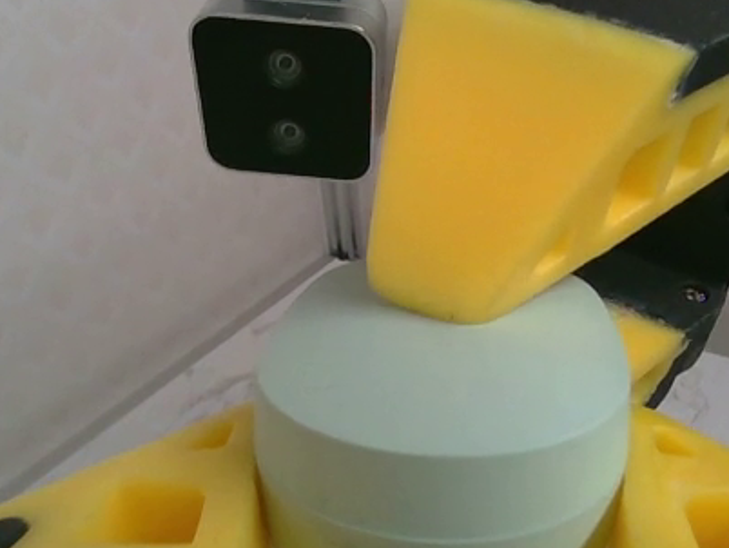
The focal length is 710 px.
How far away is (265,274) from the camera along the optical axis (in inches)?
33.80

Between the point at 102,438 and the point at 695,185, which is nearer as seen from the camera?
the point at 695,185

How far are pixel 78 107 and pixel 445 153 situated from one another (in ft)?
1.944

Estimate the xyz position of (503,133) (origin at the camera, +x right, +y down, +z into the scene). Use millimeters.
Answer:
(15, -15, 73)

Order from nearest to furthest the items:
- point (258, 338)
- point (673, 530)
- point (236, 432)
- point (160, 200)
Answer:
point (673, 530) → point (236, 432) → point (160, 200) → point (258, 338)

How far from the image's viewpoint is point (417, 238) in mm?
77

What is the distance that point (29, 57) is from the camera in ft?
1.824

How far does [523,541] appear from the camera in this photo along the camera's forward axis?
6.1 centimetres

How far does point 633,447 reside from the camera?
0.073 meters

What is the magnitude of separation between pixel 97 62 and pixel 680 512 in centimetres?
62.9

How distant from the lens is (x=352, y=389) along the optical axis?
0.067 m

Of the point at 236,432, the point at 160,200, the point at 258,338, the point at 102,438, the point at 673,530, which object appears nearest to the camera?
the point at 673,530

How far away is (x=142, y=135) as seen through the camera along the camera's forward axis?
660mm

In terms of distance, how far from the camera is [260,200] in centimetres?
81.9

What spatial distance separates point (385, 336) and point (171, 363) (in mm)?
715

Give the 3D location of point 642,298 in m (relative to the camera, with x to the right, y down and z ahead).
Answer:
(0.056, 0.005, 0.138)

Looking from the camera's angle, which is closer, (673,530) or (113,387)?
(673,530)

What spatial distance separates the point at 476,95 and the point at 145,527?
5.5cm

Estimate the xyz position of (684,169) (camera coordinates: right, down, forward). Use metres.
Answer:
(0.040, -0.013, 0.083)

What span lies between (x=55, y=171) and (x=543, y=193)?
1.956ft

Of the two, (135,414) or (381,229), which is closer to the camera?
(381,229)

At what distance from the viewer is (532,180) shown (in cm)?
7.2
